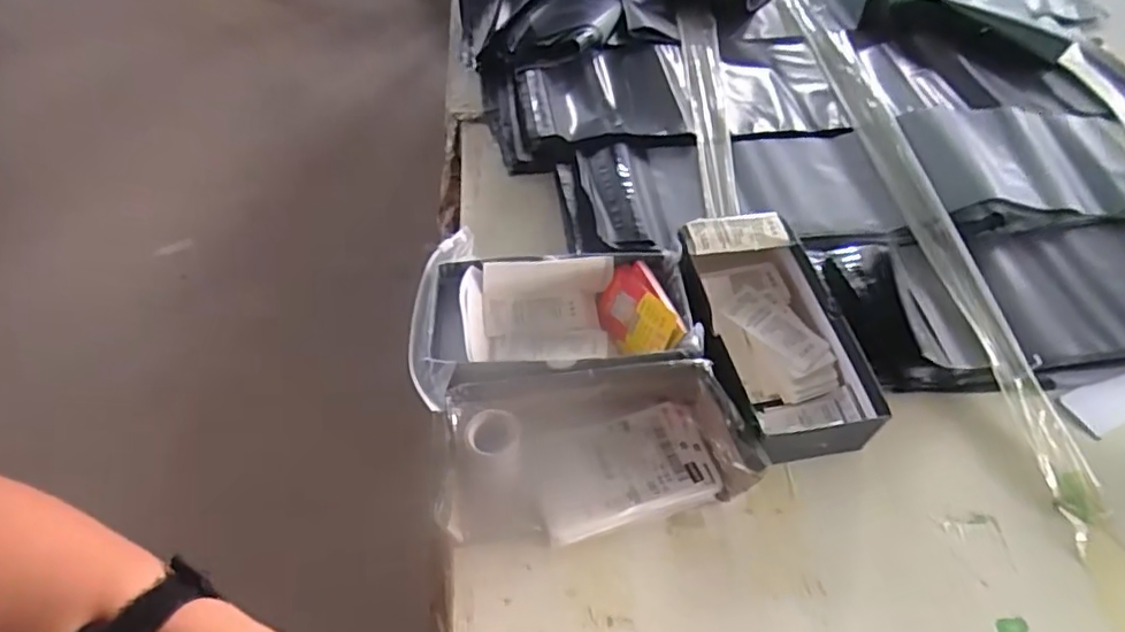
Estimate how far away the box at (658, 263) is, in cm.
56.7
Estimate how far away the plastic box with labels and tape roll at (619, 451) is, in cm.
51.2
